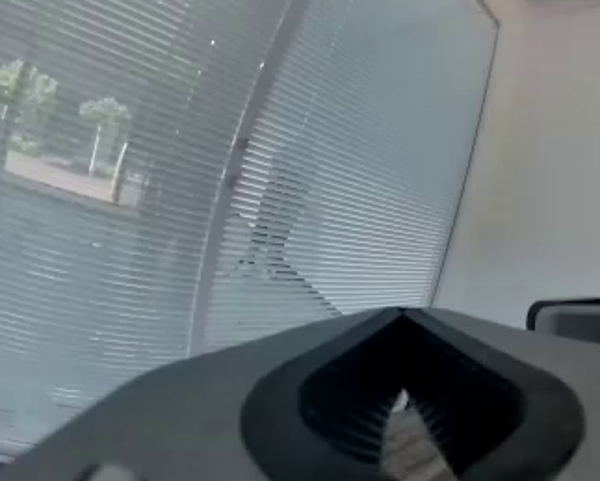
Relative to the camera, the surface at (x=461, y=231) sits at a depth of 1.284 metres.
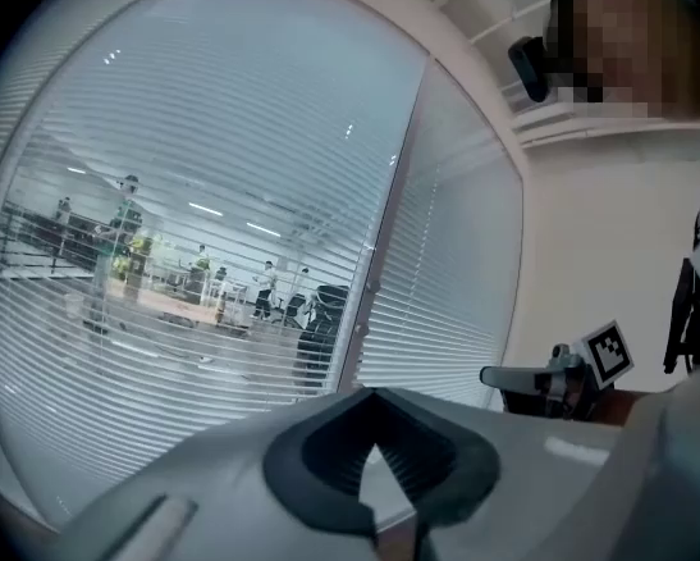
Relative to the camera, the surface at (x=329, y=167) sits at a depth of 0.404 metres.
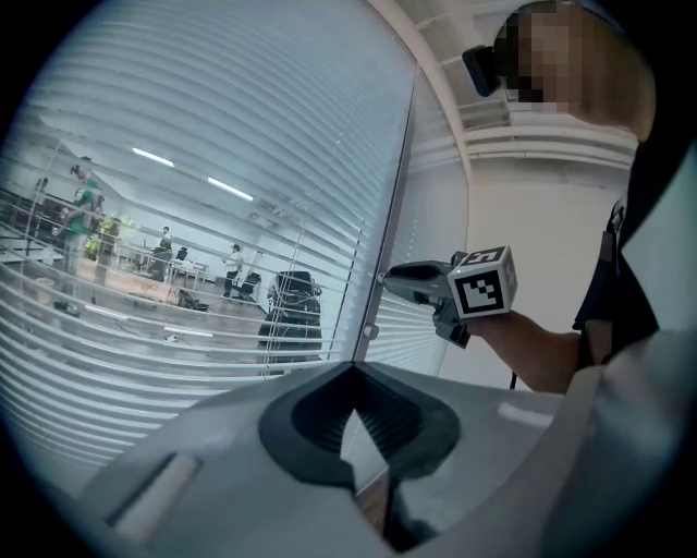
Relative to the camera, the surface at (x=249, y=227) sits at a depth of 0.181 metres.
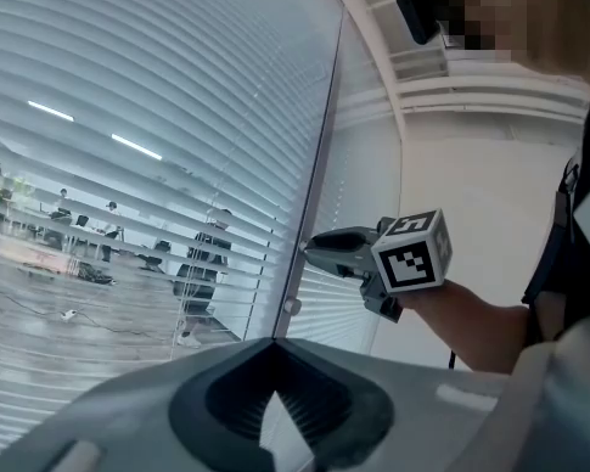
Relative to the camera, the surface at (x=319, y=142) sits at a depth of 0.378 metres.
